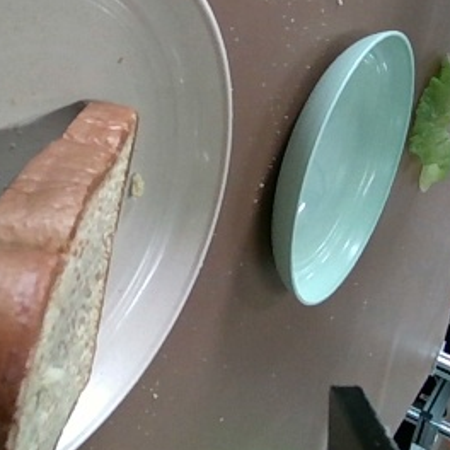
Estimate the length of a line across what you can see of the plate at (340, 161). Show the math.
Actual size ≈ 18.8 cm
Opposite edges: (296, 293), (383, 33)
Apparent size = √((383 - 296)² + (293 - 33)²) = 274 px
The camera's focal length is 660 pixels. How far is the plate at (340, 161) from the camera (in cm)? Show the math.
Distance = focal length × actual size / apparent size = 660 × 18.8 / 274 = 45.3 cm
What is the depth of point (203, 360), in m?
0.410
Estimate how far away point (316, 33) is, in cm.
40.5
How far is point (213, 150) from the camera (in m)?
0.293
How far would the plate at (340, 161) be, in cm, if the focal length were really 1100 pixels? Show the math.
Distance = focal length × actual size / apparent size = 1100 × 18.8 / 274 = 75.5 cm
